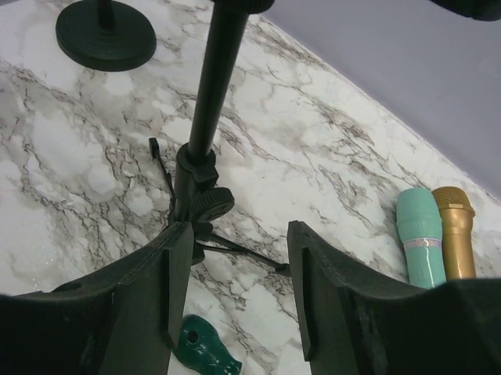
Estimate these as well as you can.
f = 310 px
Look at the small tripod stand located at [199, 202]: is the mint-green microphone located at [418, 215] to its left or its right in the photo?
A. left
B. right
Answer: B. right
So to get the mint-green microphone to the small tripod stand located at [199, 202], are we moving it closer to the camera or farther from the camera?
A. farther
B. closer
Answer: B. closer
